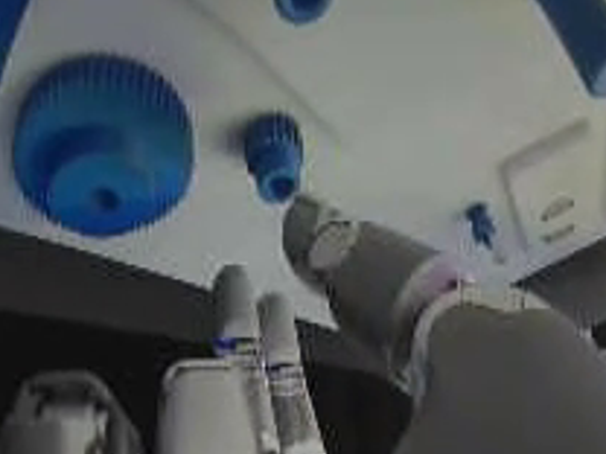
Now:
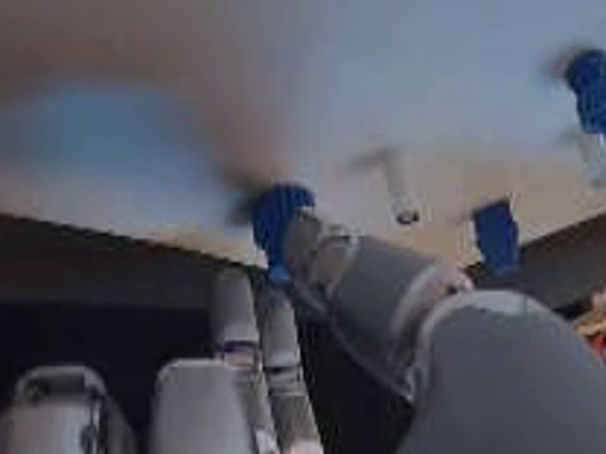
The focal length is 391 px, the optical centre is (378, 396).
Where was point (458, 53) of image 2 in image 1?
[408, 218]
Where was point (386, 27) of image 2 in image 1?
[375, 215]
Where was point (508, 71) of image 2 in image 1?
[434, 220]
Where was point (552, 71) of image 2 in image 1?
[456, 215]
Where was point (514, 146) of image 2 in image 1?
[448, 249]
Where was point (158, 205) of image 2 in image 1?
[265, 288]
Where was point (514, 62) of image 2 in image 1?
[435, 216]
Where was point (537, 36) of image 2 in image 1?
[444, 204]
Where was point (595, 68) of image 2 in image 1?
[477, 210]
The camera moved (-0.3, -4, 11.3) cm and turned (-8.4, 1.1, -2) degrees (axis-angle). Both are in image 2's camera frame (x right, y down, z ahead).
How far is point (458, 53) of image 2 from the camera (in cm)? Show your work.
Same point in image 1: (408, 218)
Lens distortion: too large to triangulate
Depth by eye ~ 8.0 cm
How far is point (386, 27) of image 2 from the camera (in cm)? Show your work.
Same point in image 1: (375, 215)
Lens distortion: too large to triangulate
Depth by eye ~ 6.9 cm
